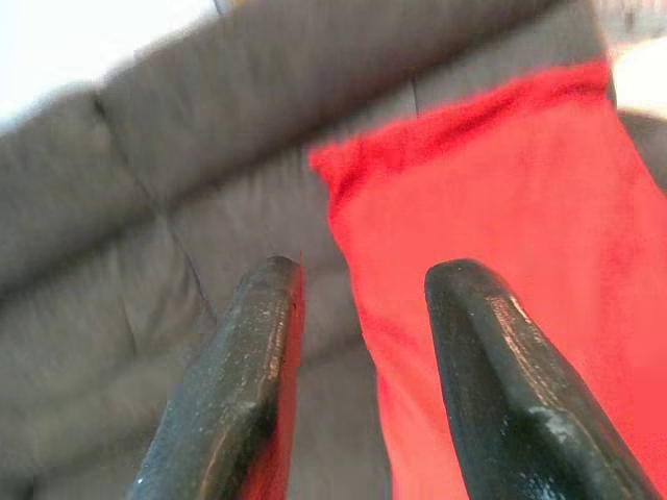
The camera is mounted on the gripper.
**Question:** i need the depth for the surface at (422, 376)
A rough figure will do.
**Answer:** 16 inches

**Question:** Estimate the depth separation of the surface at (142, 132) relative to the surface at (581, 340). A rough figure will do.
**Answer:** 8 inches

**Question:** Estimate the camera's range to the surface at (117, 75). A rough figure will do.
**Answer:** 23 inches

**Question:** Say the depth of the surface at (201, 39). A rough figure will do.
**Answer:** 21 inches

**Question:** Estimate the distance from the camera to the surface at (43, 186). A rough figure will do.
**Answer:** 23 inches

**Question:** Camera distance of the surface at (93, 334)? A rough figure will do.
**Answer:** 26 inches

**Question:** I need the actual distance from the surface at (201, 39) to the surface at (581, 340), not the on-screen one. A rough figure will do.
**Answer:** 21 inches

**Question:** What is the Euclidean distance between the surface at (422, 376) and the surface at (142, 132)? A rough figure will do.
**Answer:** 19 inches

